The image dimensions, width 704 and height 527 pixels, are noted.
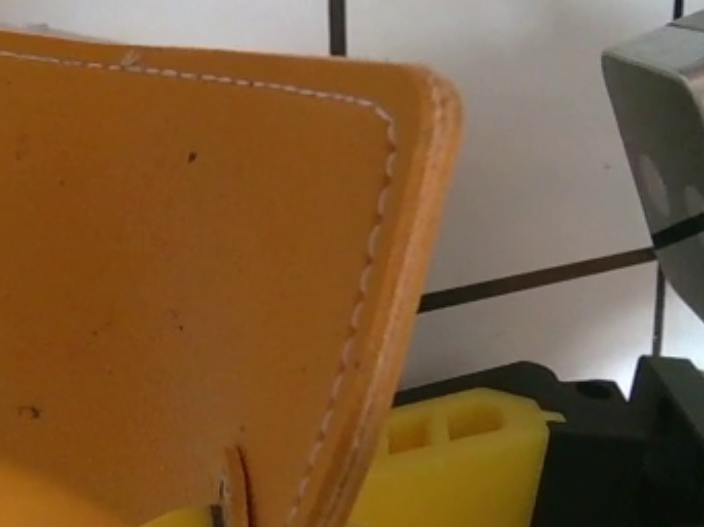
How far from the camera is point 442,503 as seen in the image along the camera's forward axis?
0.464ft

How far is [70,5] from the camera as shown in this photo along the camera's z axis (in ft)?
0.400

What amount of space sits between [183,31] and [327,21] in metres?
0.029

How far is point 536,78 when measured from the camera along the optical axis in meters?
0.184

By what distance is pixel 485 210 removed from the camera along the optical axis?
0.182 m

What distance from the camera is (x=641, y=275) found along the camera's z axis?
0.713ft

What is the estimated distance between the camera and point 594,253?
0.673 feet

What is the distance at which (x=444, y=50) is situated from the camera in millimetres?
167

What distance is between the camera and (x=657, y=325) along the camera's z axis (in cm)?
22.5

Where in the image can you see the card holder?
(146,298)

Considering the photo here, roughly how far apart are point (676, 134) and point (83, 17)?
87 mm

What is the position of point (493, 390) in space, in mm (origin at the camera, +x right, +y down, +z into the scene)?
(26, 23, 154)

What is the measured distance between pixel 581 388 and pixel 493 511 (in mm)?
29

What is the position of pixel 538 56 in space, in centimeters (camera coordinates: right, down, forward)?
(4.0, -4.5, 18.3)
